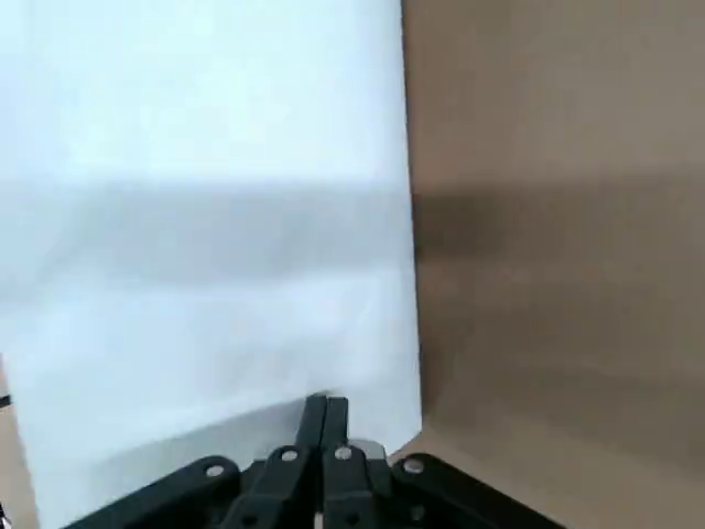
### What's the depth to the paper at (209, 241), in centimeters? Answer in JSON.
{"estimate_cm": 13.6}

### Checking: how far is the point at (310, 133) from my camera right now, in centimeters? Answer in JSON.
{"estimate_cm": 15.5}

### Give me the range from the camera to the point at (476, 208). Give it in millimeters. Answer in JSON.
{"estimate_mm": 172}

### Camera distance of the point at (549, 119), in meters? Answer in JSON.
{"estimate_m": 0.149}

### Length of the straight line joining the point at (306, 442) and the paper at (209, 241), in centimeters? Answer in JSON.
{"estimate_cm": 6.8}

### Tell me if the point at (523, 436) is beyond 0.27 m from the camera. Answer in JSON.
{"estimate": false}

